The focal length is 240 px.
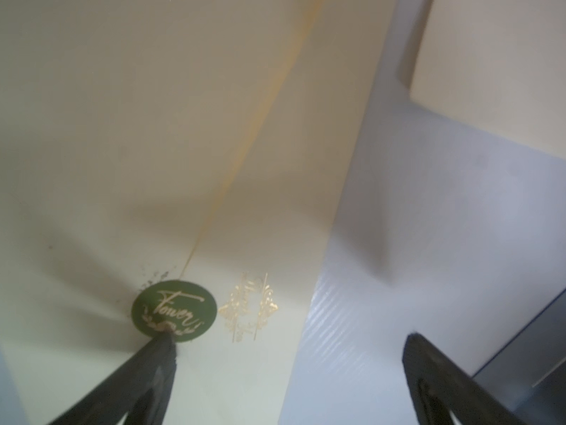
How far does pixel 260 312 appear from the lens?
0.11 meters

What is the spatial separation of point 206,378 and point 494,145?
0.16 metres

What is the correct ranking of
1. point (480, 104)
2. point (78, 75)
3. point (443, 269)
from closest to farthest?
point (78, 75) → point (480, 104) → point (443, 269)

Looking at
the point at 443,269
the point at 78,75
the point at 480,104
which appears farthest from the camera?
the point at 443,269

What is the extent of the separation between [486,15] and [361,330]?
131mm

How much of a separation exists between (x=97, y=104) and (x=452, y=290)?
0.558 feet

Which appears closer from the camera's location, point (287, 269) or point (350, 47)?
point (350, 47)

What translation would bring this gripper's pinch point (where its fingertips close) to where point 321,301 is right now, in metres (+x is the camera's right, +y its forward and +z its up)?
(0.015, 0.016, 0.011)

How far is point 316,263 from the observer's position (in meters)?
0.10

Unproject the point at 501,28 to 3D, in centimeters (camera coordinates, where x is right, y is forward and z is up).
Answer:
(7.1, 7.4, 5.6)

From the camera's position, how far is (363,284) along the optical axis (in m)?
0.11

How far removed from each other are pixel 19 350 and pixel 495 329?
0.25m

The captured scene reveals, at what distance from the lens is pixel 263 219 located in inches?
3.47

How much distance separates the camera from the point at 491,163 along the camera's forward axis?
0.313ft

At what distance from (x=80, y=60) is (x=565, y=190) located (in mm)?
195

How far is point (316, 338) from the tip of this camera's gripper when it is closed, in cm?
3.1

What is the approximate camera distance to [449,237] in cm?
11.0

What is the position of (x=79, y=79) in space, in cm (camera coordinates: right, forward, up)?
(-5.2, 6.2, 3.2)

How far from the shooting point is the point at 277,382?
5.07 inches

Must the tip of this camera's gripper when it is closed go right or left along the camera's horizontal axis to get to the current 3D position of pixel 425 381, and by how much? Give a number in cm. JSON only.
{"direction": "right", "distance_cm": 4.6}

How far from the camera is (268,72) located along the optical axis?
6.9 centimetres

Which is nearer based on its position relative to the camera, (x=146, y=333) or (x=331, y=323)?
(x=146, y=333)

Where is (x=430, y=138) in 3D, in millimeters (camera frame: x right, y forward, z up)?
(55, 87, 26)

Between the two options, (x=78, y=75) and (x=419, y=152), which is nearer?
(x=78, y=75)

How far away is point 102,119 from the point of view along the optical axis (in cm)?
6.7

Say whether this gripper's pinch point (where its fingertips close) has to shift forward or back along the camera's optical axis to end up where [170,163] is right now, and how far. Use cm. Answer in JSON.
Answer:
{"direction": "back", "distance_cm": 2.1}

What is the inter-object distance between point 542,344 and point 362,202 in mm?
220
